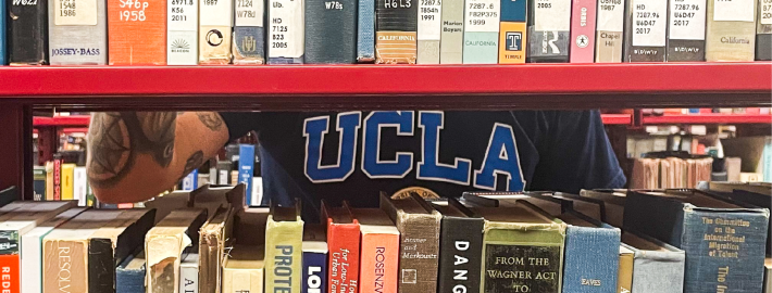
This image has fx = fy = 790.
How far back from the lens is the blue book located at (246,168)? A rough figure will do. Close to 2.70 metres.
